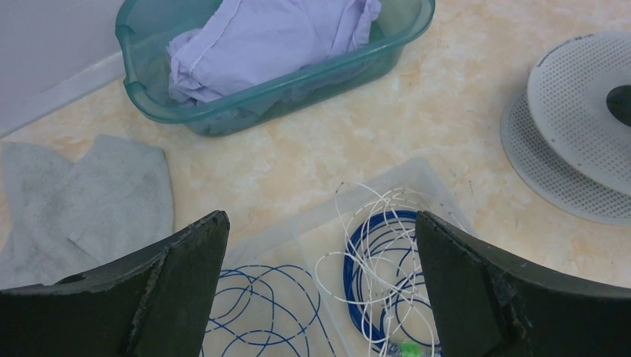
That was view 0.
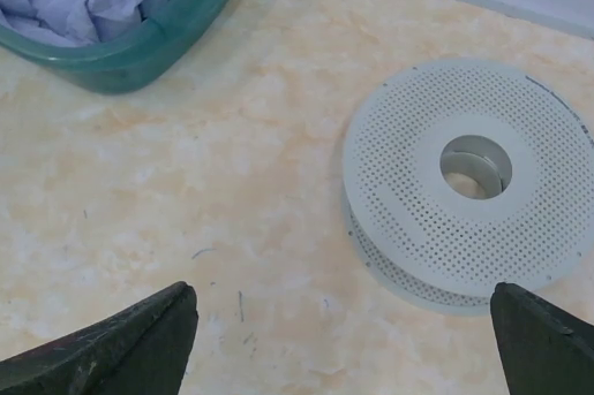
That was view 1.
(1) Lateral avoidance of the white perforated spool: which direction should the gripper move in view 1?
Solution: Left
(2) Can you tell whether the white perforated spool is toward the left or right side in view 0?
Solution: Right
